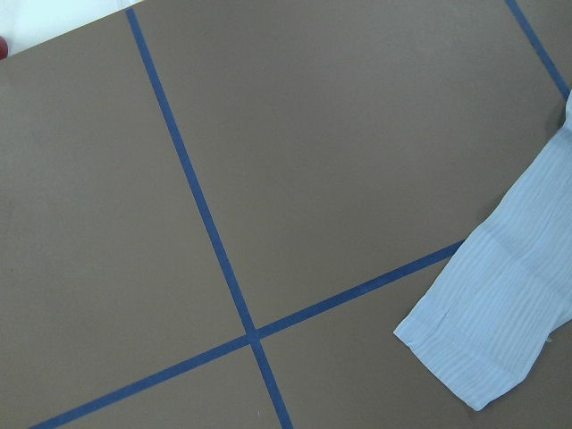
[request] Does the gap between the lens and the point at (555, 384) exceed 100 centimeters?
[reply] No.
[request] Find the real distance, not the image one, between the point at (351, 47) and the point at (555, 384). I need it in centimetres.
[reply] 39.6 centimeters.
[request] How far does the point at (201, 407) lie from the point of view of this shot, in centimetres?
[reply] 39.8 centimeters.
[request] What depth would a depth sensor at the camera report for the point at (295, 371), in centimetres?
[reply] 40.0 centimeters.
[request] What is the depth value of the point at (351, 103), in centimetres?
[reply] 45.0 centimeters.
